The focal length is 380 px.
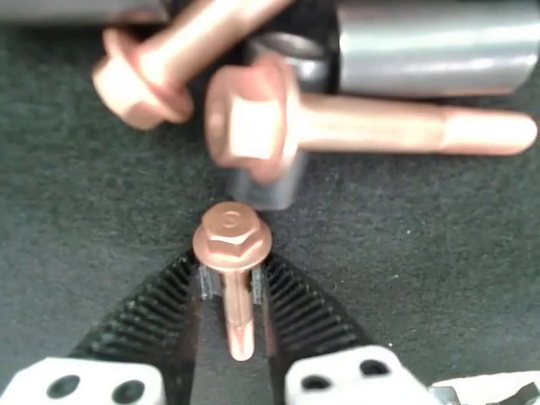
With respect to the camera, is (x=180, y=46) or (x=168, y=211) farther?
(x=168, y=211)

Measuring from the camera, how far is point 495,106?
9.4 cm

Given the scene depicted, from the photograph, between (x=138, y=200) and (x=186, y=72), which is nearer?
(x=186, y=72)

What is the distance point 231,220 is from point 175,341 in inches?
1.36

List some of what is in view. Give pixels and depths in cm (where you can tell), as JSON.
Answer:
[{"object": "held bolt", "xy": [232, 240], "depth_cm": 10.3}, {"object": "long sleeve", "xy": [431, 60], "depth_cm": 7.5}, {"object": "short sleeve", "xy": [272, 195]}]

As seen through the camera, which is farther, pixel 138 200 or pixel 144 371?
pixel 138 200

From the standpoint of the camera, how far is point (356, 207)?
0.12m

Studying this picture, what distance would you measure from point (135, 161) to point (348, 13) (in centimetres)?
6.3

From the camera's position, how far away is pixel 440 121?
0.08 metres

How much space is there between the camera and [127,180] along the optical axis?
105mm

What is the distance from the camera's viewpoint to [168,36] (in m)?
0.07

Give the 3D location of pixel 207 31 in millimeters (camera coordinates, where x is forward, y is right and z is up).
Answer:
(72, -10, 31)

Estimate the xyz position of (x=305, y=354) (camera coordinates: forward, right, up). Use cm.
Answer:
(8.4, 1.0, -3.4)

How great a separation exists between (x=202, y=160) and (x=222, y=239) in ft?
0.07

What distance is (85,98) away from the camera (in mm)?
92

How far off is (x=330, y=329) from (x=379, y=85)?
0.182 ft

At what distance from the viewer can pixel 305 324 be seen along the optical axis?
0.300ft

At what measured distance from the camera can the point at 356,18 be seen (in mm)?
73
